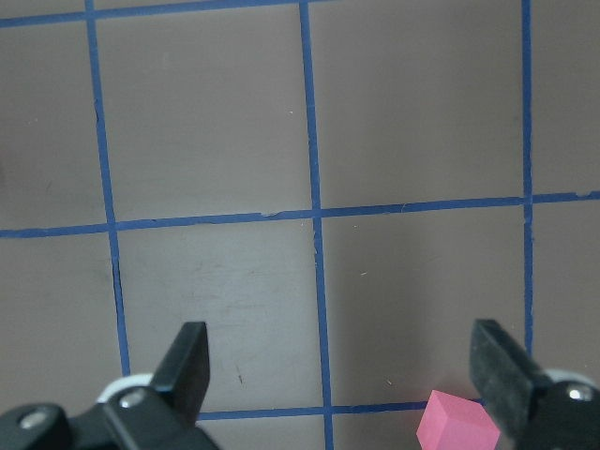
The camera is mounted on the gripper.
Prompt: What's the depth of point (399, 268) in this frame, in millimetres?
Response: 502 millimetres

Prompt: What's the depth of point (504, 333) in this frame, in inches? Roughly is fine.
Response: 5 inches

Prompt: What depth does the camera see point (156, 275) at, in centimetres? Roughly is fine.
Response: 51 centimetres

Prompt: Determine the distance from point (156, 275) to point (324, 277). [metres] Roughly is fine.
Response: 0.20 metres

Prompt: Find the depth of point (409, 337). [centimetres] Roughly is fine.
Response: 51 centimetres

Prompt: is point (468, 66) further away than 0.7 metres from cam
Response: no

